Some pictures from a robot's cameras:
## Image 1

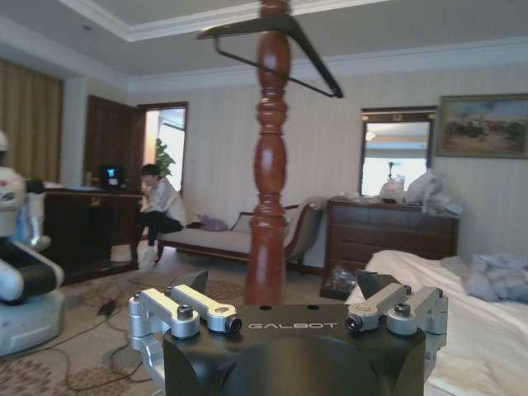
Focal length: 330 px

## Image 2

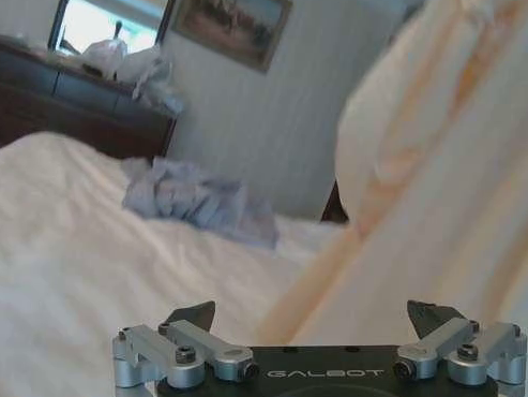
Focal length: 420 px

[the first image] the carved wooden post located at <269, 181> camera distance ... 0.72 metres
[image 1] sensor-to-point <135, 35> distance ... 3.48 metres
